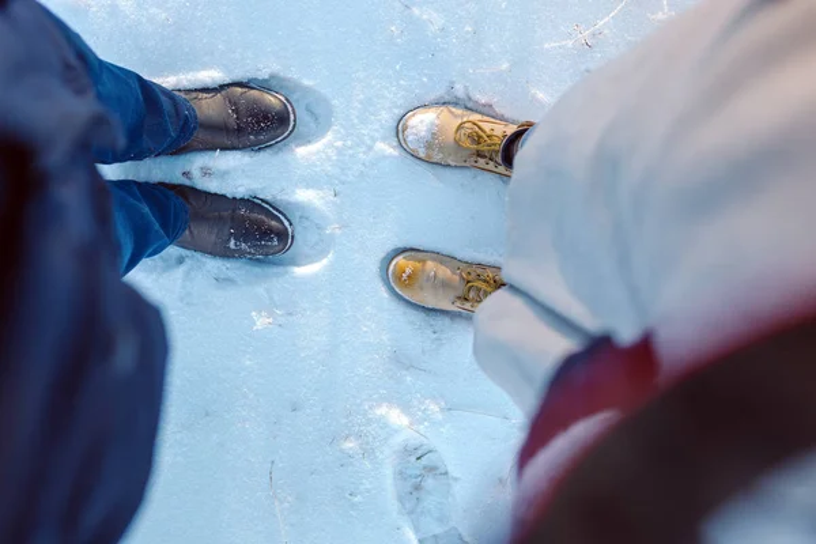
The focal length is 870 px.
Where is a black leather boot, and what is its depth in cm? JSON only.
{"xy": [233, 225], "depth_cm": 149.7}
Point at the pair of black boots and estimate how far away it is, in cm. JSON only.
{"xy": [235, 133], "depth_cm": 149.7}
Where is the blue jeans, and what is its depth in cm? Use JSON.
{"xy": [142, 142], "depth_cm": 127.7}
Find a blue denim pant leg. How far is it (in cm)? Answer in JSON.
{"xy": [135, 108], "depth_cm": 122.3}
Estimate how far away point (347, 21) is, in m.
1.49
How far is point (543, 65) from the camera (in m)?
1.50
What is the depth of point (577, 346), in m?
0.99
